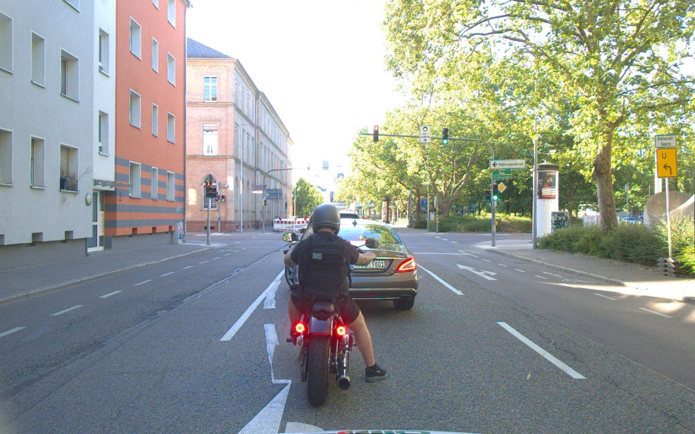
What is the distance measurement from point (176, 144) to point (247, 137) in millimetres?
25750

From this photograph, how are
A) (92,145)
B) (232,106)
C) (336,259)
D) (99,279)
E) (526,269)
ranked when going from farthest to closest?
(232,106) → (92,145) → (526,269) → (99,279) → (336,259)

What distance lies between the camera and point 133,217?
2353cm

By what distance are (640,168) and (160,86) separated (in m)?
20.6

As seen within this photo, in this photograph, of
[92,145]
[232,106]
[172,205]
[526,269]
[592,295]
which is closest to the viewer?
[592,295]

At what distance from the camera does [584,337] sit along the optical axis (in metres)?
7.64

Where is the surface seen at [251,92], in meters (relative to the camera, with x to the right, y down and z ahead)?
(-9.96, -11.31, 56.99)

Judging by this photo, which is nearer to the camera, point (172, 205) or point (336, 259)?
point (336, 259)

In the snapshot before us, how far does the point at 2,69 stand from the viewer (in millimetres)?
14913

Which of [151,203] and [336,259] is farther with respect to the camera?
[151,203]

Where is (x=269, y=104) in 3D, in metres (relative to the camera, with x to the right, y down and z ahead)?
(-9.48, -11.73, 66.17)

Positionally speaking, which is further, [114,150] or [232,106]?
[232,106]

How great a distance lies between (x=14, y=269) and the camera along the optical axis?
50.2 feet

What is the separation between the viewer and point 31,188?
15748 mm

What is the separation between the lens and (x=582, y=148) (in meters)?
22.1

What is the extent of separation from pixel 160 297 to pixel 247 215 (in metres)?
44.3

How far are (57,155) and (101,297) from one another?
7915mm

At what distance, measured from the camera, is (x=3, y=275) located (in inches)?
547

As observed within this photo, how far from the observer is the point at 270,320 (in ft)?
28.2

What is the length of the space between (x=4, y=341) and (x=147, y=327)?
5.62ft

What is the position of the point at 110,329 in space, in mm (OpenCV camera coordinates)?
(-3358, 1531, 8104)

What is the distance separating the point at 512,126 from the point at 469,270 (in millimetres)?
37685

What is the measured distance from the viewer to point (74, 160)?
61.3 ft
